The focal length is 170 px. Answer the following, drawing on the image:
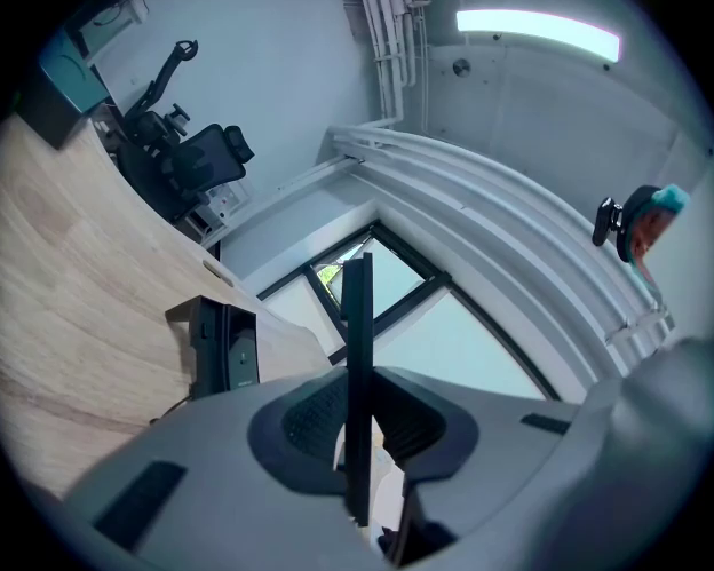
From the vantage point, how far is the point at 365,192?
1.58 m

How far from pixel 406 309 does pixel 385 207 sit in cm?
91.0

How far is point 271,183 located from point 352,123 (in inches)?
50.57

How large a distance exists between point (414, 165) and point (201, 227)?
2.22 metres

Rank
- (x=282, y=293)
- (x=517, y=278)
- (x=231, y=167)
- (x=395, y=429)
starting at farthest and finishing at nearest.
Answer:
(x=282, y=293) → (x=231, y=167) → (x=517, y=278) → (x=395, y=429)

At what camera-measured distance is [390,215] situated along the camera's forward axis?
145.7cm

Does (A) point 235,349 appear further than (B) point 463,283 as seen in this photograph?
No

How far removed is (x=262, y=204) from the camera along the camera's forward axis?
4.968 feet

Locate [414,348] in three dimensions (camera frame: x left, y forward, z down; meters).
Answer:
(-0.398, 1.122, 0.436)

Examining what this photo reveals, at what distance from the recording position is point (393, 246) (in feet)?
4.92

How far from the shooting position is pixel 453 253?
1.05 meters

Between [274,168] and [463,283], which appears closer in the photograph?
[463,283]

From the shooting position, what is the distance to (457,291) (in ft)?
3.94

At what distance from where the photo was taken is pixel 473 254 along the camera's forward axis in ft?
3.33

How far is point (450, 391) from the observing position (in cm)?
6.8

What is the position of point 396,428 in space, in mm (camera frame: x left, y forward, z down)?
(-20, 73, 73)

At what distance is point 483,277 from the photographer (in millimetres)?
924

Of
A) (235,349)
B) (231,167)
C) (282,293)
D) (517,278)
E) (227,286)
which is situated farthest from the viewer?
(282,293)

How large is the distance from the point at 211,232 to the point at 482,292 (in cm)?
240.8

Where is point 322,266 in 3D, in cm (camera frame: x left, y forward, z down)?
(33.6, 163.9, -18.8)

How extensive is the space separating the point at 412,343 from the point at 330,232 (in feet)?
3.71

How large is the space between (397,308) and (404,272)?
1.492 ft
